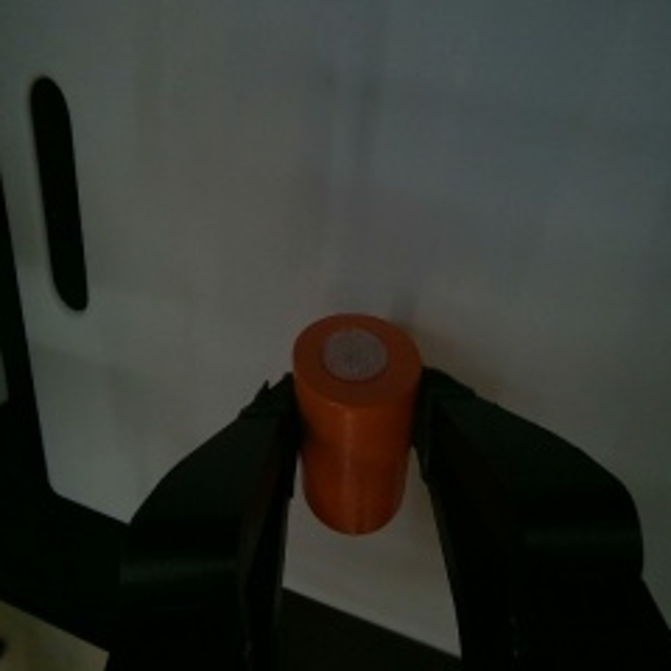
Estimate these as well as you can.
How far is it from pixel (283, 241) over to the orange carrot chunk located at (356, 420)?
Approximately 8.0 cm.

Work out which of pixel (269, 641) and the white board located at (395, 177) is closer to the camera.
Pixel (269, 641).

